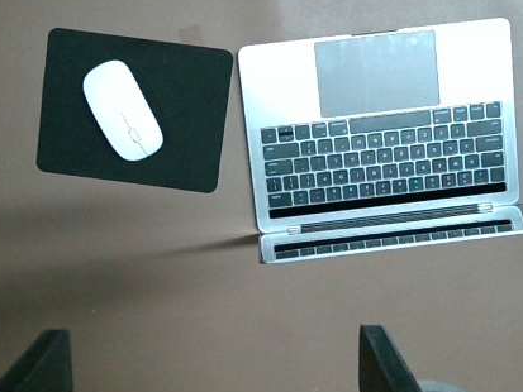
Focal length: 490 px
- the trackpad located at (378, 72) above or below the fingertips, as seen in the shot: above
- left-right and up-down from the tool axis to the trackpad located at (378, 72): 15.3 cm right / 11.8 cm up
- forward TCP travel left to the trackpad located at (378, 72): 39.2 cm
